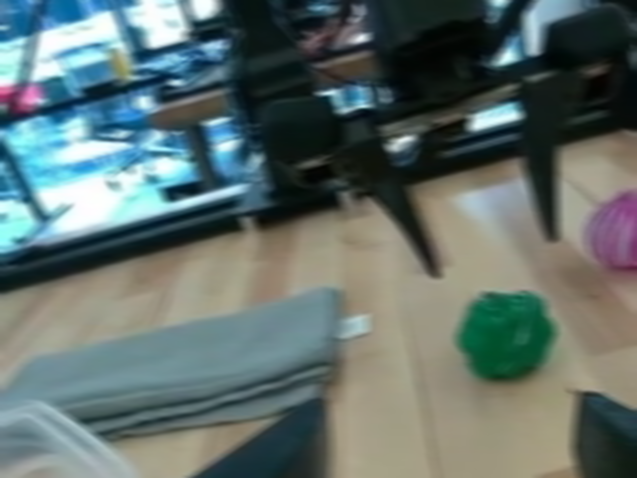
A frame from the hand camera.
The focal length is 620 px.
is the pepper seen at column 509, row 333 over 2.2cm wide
Yes
